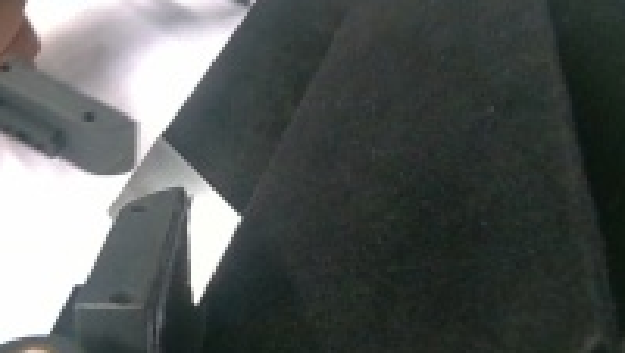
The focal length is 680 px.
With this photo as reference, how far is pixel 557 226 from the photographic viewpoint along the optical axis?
0.242 feet

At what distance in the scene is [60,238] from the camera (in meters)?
0.211

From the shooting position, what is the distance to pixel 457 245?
0.256 feet

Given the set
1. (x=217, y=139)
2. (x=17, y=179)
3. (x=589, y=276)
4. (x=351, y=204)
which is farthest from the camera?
(x=17, y=179)

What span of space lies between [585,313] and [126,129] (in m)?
0.132

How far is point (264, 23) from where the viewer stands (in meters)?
0.194

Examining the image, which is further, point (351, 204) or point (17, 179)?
point (17, 179)

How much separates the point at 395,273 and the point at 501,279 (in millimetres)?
12

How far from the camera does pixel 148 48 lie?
0.254m

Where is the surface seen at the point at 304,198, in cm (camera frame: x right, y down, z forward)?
(-0.1, 0.3, 9.7)

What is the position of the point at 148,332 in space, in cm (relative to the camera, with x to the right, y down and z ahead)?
(-1.7, 1.6, 6.7)

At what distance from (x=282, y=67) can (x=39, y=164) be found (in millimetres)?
112

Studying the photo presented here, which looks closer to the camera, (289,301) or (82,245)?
(289,301)

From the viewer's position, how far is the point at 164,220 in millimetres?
86

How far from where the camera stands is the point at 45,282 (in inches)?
7.95

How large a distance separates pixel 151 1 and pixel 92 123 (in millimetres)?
120

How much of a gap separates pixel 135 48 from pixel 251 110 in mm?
95

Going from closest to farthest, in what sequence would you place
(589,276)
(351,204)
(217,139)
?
(589,276) → (351,204) → (217,139)

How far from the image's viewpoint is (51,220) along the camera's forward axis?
0.219 m

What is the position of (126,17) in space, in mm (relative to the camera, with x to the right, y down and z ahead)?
(-77, -66, 276)

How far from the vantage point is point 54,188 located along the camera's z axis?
22.8 centimetres

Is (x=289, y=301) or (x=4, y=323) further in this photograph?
(x=4, y=323)

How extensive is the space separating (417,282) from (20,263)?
174 millimetres
